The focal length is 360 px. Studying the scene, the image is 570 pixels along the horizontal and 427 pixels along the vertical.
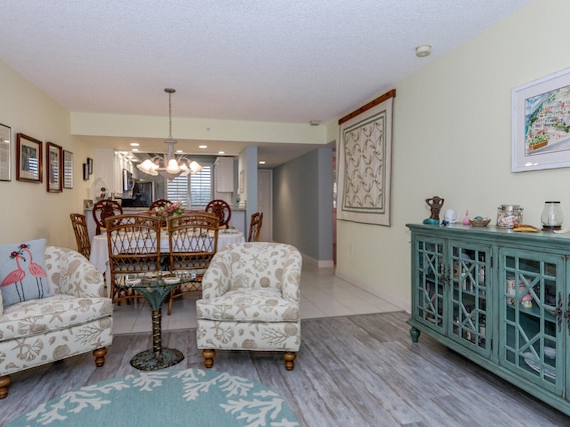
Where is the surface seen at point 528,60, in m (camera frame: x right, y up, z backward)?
(1.63, 1.03, -2.47)

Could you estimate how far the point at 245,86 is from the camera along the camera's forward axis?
4018mm

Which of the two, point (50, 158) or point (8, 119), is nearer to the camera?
point (8, 119)

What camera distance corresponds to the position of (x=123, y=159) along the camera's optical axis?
743 centimetres

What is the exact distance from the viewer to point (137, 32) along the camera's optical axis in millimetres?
2751

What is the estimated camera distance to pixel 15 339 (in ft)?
6.83

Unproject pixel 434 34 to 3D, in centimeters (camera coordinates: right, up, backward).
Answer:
(117, 140, -286)

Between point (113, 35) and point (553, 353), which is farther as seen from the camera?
point (113, 35)

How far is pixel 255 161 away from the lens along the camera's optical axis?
248 inches

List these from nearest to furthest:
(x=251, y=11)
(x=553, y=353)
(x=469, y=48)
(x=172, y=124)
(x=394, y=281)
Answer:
1. (x=553, y=353)
2. (x=251, y=11)
3. (x=469, y=48)
4. (x=394, y=281)
5. (x=172, y=124)

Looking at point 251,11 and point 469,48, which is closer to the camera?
point 251,11

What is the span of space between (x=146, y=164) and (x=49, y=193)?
131 centimetres

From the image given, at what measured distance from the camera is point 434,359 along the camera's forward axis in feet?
8.74

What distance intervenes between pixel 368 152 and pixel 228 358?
9.87 feet

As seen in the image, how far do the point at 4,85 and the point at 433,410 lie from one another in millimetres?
4307

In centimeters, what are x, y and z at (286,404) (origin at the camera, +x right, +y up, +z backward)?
(0, -107, -202)

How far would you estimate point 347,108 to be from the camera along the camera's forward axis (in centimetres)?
500

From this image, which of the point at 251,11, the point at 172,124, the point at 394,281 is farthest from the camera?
the point at 172,124

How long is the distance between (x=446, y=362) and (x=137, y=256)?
9.38 feet

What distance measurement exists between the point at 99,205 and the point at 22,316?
9.33 ft

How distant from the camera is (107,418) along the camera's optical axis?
1850 mm

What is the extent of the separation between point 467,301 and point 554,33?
1.77m

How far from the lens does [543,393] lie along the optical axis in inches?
74.4
